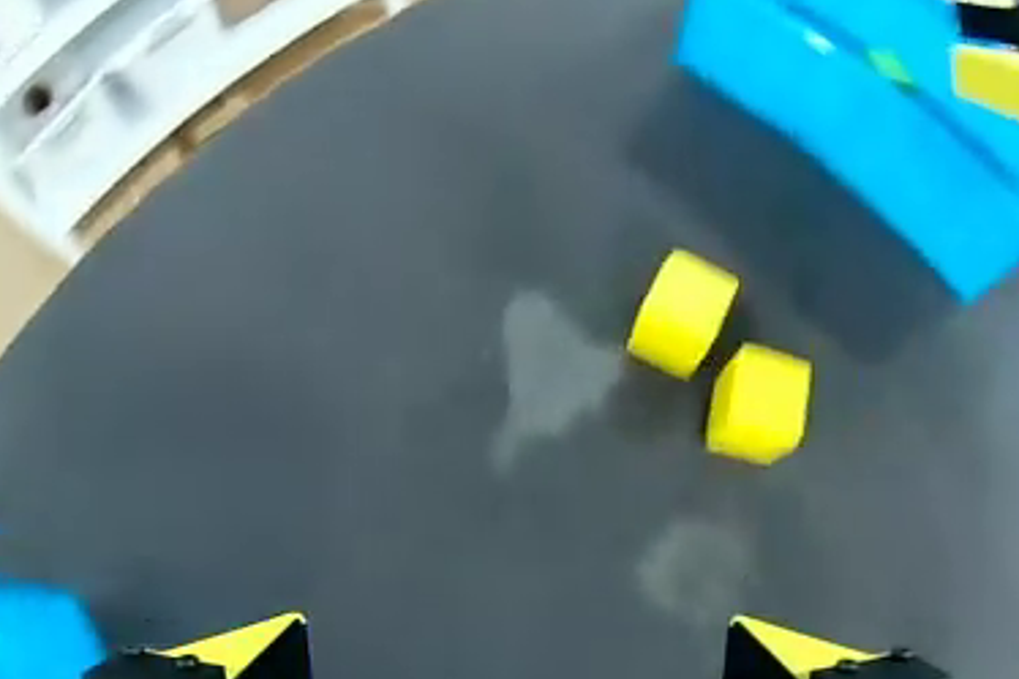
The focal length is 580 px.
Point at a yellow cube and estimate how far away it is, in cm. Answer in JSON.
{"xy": [685, 309], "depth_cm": 20.9}
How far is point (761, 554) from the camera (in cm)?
21.2
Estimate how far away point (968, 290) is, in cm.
22.8
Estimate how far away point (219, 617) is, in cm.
21.0
